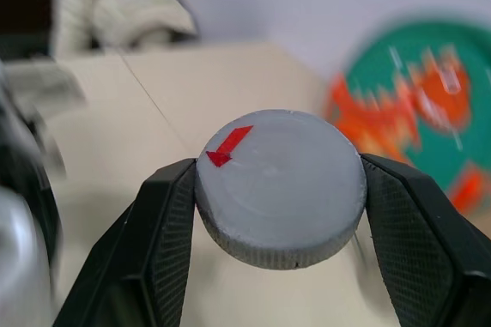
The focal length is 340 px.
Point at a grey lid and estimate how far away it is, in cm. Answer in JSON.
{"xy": [280, 184], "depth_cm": 9.1}
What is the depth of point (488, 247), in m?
0.062
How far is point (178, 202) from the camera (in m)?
0.080
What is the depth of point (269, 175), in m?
0.094
